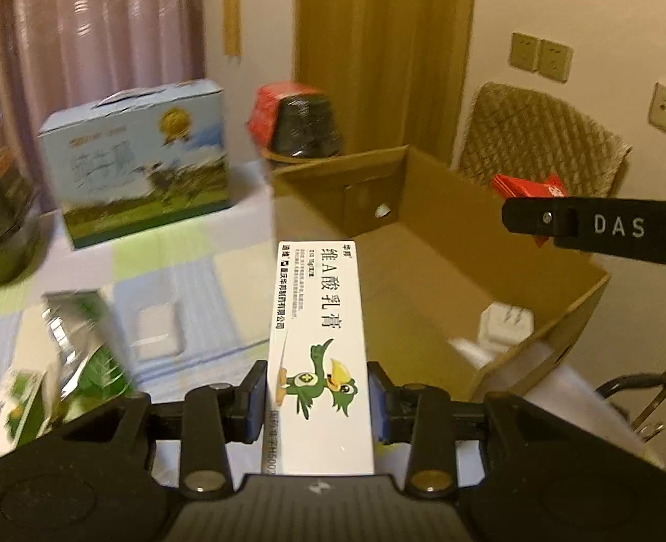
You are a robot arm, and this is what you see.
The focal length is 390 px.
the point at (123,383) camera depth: 13.0 inches
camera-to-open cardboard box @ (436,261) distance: 21.0 inches
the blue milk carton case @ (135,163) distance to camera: 19.4 inches
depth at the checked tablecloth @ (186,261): 20.0 inches
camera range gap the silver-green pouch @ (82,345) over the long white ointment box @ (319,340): 7.0 inches
